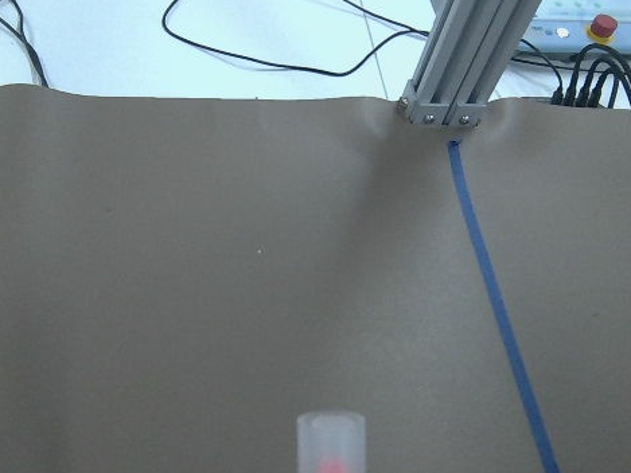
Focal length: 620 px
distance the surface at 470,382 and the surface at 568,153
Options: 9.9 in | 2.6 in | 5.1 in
9.9 in
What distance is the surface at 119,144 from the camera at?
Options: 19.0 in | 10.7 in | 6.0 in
19.0 in
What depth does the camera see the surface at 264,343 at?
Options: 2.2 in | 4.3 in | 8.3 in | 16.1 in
16.1 in
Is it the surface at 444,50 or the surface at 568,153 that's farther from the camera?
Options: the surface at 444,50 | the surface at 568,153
the surface at 568,153
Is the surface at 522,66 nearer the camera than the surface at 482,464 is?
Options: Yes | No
No
